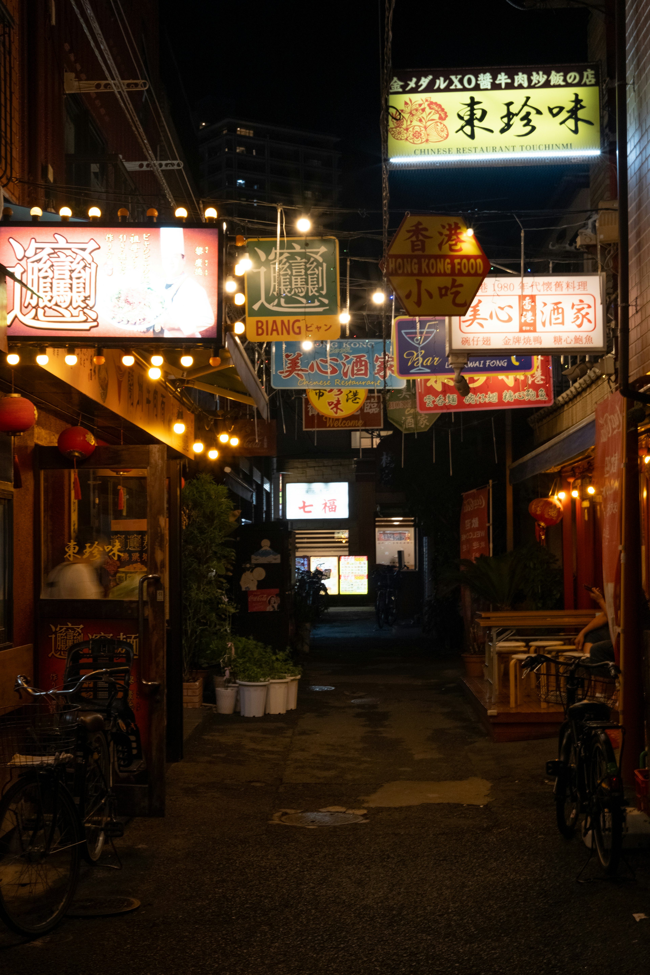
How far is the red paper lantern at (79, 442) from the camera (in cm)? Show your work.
Opposite edges: (57, 442), (95, 442)
Real span ≈ 33.0 cm
Apparent span = 95 − 57 = 38 px
Focal length ≈ 860 px
Depth = focal length × real span ÷ apparent span = 860 × 33.0 ÷ 38 = 746.8 cm
